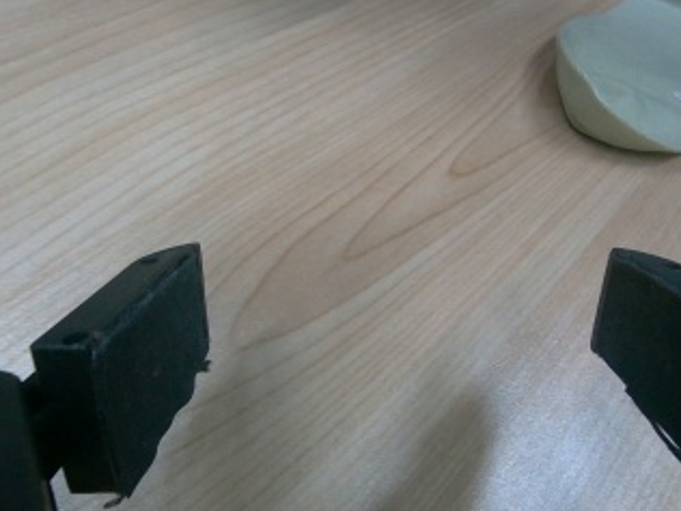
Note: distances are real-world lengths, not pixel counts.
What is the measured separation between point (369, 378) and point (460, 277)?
4.1 centimetres

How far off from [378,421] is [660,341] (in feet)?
0.199

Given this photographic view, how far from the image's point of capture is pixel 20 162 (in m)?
0.133

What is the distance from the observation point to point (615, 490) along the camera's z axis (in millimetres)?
107

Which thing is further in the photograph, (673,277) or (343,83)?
(343,83)

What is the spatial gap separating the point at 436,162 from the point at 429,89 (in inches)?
1.48

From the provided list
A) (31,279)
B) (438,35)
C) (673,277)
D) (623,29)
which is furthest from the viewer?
(623,29)

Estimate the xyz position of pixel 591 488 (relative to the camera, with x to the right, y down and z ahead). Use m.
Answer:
(0.059, 0.055, 0.107)

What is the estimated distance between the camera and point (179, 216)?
0.431ft

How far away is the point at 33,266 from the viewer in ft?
0.387

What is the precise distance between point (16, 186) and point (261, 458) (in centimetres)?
9.8

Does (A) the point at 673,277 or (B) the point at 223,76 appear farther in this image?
(B) the point at 223,76

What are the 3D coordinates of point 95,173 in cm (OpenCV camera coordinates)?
(-6.9, -2.3, 13.5)

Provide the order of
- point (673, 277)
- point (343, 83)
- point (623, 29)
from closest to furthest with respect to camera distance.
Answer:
point (673, 277) < point (343, 83) < point (623, 29)

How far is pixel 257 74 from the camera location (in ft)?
0.547

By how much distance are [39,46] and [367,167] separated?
0.384 feet

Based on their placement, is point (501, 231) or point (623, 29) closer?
point (501, 231)

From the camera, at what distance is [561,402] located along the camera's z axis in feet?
0.384

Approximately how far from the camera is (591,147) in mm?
172

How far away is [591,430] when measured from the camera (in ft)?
0.375

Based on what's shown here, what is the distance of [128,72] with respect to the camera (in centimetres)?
15.8

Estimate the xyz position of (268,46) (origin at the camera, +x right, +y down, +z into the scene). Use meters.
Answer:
(-0.027, -0.078, 0.176)
